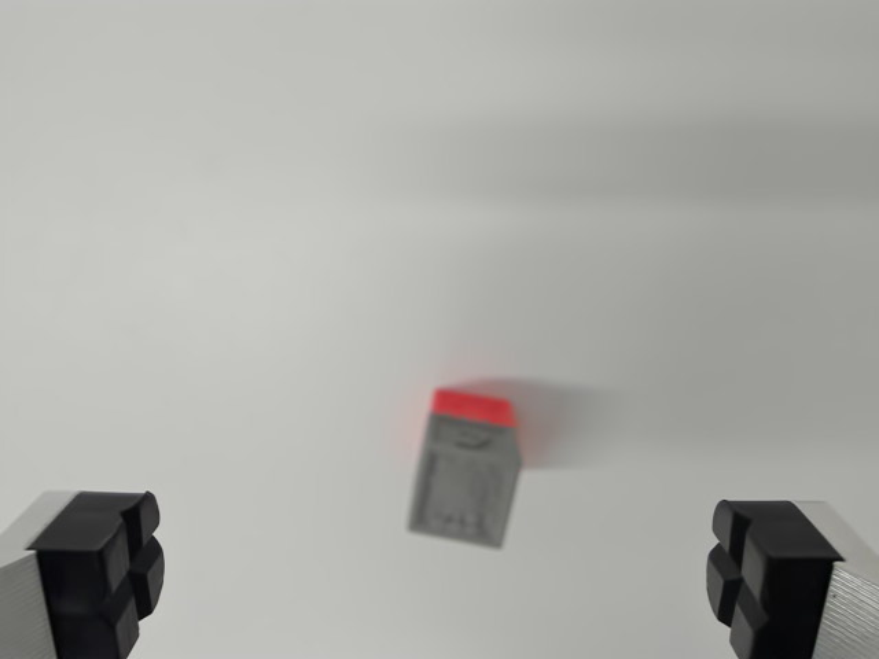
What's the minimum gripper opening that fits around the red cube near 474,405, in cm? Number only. 5.3
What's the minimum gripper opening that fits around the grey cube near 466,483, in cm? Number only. 5.4
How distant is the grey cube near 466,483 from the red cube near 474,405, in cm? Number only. 8.8
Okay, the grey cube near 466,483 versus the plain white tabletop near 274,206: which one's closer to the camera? grey cube
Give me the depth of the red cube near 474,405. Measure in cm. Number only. 46.4
